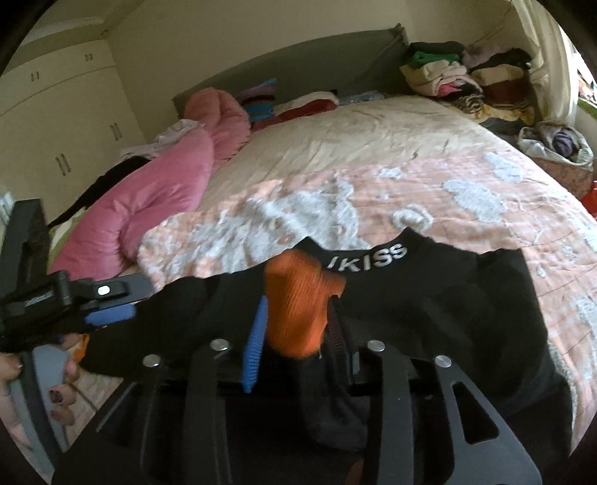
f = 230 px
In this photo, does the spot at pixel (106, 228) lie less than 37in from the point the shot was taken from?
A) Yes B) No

A

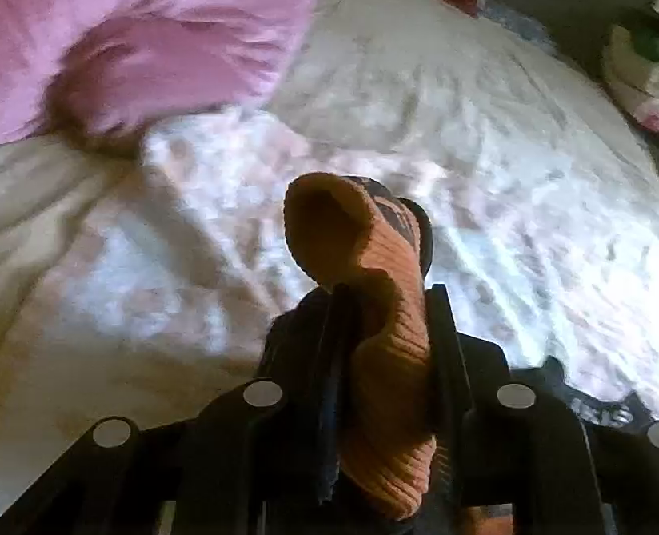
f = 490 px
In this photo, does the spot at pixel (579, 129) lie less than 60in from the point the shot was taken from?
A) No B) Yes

B

